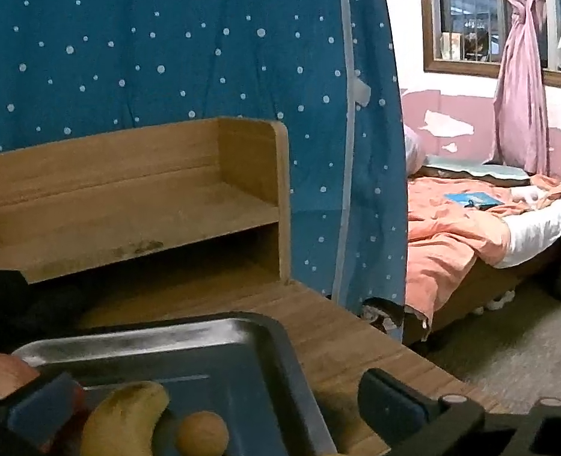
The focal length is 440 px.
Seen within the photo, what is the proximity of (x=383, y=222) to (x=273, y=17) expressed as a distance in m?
0.263

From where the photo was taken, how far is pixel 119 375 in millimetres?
265

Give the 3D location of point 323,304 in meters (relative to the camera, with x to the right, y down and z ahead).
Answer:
(0.036, 0.061, 0.355)

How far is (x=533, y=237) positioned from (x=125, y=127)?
155.5cm

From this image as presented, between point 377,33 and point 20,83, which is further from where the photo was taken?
point 377,33

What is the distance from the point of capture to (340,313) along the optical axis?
0.342 meters

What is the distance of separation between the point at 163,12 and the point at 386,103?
10.12 inches

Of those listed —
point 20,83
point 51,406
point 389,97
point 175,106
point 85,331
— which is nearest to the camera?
point 51,406

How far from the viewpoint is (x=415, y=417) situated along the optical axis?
0.093 metres

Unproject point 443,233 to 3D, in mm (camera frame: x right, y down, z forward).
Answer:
(538, 9, 1402)

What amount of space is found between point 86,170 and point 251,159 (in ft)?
0.498

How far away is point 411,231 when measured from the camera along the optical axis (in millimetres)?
1386

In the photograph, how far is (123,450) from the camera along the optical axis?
0.173 metres

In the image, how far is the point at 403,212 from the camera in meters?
0.525

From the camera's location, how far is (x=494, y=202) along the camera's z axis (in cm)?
171.0

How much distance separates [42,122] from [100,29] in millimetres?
103

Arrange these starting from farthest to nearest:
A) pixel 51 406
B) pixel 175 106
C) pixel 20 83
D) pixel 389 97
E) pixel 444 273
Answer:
pixel 444 273, pixel 389 97, pixel 175 106, pixel 20 83, pixel 51 406

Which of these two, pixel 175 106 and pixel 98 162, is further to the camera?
pixel 175 106

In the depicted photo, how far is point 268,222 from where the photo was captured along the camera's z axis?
39.2cm

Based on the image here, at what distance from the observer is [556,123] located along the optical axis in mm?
1980

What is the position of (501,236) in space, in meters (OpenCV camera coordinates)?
(0.762, 0.014, 1.396)

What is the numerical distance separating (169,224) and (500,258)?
132.2 centimetres

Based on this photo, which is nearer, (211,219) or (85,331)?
(85,331)
